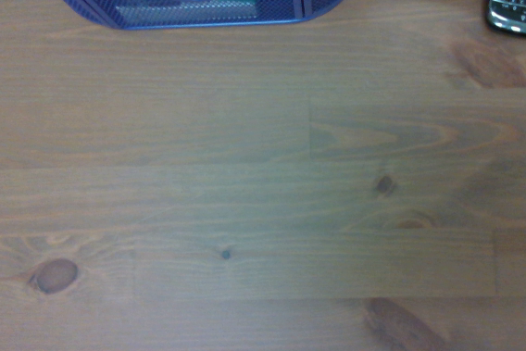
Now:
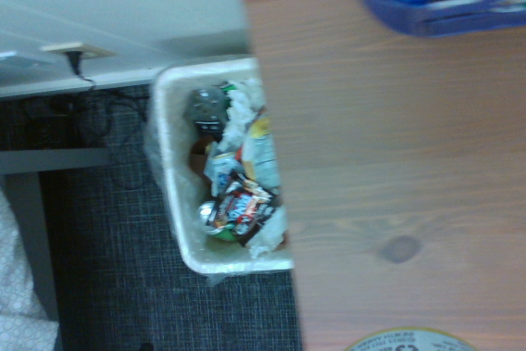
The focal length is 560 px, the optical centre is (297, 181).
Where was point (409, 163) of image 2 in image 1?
[73, 169]
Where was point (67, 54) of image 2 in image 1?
out of view
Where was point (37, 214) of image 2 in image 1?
out of view
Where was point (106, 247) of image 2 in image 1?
out of view
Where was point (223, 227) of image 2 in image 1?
out of view
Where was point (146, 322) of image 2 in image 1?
out of view
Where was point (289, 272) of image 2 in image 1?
hidden
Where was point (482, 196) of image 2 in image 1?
[153, 214]
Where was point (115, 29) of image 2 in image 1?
out of view
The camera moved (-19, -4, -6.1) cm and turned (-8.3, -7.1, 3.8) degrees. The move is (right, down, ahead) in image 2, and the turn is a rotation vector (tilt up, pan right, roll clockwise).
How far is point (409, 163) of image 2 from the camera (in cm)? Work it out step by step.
Same point in image 1: (73, 169)
Lens distortion: small
Without the rotation = (73, 169) rotated by (8.3, 7.1, -3.8) degrees = (145, 101)
Shift in x = 145 - 409 = -264 px
Pixels from centre = 145 - 297 = -152 px
Depth = (focal length * move right - pixels from centre * move ahead) / shift = (560 * (-19) - (-152) * (-6.1)) / (-264) = (-10640 - 927.2) / (-264) = -11567.2 / (-264) = 43.8 cm
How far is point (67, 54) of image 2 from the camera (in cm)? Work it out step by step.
Same point in image 1: out of view, so can't triangulate
Depth by eye ~ 93.1 cm
